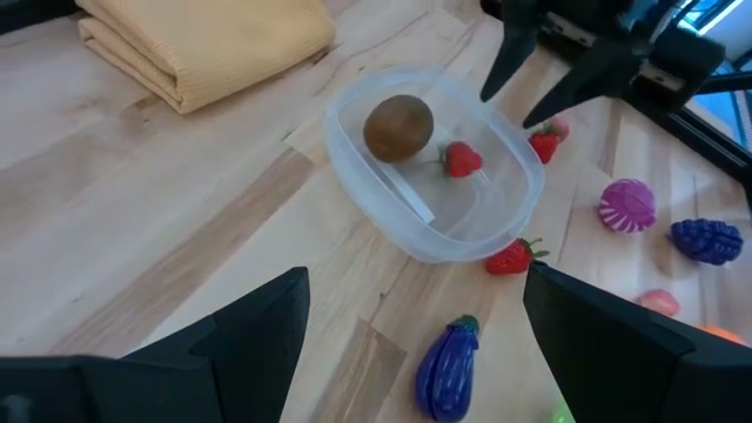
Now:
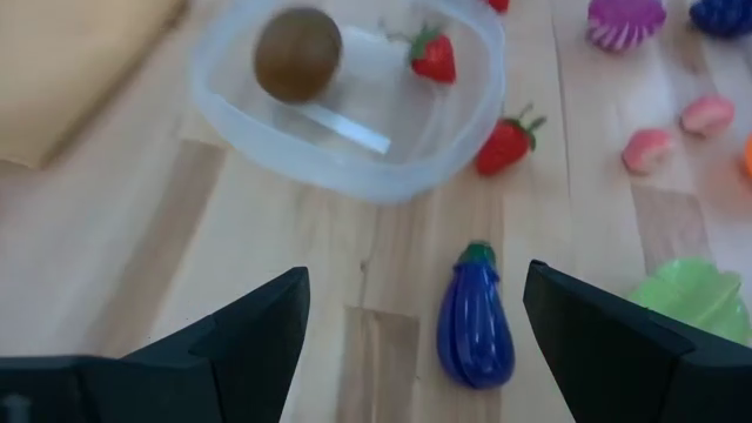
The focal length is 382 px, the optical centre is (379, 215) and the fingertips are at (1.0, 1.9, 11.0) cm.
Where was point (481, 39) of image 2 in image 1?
[525, 178]
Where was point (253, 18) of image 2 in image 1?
[382, 89]
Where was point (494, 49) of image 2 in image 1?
[532, 189]
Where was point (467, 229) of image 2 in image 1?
[463, 304]
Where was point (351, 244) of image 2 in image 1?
[379, 276]
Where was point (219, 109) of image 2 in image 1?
[334, 132]
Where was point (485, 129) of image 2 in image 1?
[506, 241]
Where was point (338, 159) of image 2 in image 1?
[400, 207]
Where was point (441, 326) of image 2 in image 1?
[425, 363]
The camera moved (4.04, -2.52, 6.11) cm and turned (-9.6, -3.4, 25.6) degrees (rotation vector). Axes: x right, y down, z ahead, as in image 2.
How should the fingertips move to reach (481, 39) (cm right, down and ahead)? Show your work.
In image 1: (525, 178)
Lens distortion: small
With the camera's turn undone = (525, 178) rotated by (9.6, 3.4, -25.6) degrees = (511, 42)
Shift in x = 511 − 481 = 30 px
Pixels from centre = 511 − 379 = 132 px
Depth = (focal length × move right − pixels from centre × move ahead) / shift = (382 × 4.04 − 132 × 6.11) / 30 = (1543.28 − 806.52) / 30 = 736.76 / 30 = 24.6 cm
Right of the camera = (x − centre x) × depth / focal length = (481 − 379) × 24.6 / 382 = 6.6 cm
Down from the camera = (y − centre y) × depth / focal length = (39 − 215) × 24.6 / 382 = -11.3 cm
From the fingertips = (right, down, depth) − fingertips = (6.6, -11.3, 24.6) − (1.0, 1.9, 11.0) = (5.6, -13.2, 13.6) cm
Between the fingers? no
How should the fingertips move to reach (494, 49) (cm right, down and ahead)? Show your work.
In image 1: (532, 189)
Lens distortion: small
With the camera's turn undone = (532, 189) rotated by (9.6, 3.4, -25.6) degrees = (522, 50)
Shift in x = 522 − 494 = 28 px
Pixels from centre = 522 − 379 = 143 px
Depth = (focal length × move right − pixels from centre × move ahead) / shift = (382 × 4.04 − 143 × 6.11) / 28 = (1543.28 − 873.73) / 28 = 669.55 / 28 = 23.9 cm
Right of the camera = (x − centre x) × depth / focal length = (494 − 379) × 23.9 / 382 = 7.2 cm
Down from the camera = (y − centre y) × depth / focal length = (49 − 215) × 23.9 / 382 = -10.4 cm
From the fingertips = (right, down, depth) − fingertips = (7.2, -10.4, 23.9) − (1.0, 1.9, 11.0) = (6.2, -12.3, 12.9) cm
Between the fingers? no
